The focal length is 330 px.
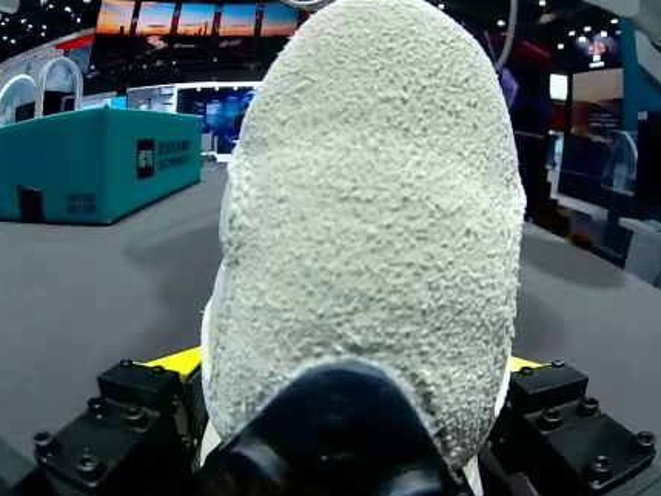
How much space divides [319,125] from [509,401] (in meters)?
0.085

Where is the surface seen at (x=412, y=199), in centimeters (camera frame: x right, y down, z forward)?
(1.6, -0.9, 6.1)

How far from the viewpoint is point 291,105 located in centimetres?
6.6

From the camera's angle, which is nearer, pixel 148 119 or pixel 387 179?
pixel 387 179

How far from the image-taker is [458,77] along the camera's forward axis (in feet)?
0.205

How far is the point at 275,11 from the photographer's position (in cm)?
471.0

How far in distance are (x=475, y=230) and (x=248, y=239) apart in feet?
0.151

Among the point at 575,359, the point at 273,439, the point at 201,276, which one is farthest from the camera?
the point at 201,276

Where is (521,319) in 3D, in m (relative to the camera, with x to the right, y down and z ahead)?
(0.126, 0.050, 0.188)

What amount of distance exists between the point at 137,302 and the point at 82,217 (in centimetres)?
23.9

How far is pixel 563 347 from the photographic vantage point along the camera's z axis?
154mm

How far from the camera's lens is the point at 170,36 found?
450.5 centimetres

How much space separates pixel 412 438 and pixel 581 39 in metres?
5.875

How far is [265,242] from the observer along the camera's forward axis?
6.4 centimetres

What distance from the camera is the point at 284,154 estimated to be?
6.6 centimetres

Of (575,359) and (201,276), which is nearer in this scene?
(575,359)

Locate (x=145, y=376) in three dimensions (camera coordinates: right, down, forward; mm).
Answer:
(-51, 35, 74)

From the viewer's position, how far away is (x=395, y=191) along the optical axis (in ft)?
0.202

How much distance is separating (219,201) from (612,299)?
523 mm

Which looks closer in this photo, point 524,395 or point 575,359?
point 524,395

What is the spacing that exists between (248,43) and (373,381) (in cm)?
622.9

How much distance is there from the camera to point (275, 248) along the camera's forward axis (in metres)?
0.064

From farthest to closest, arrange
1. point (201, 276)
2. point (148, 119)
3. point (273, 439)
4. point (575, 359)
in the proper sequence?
point (148, 119), point (201, 276), point (575, 359), point (273, 439)
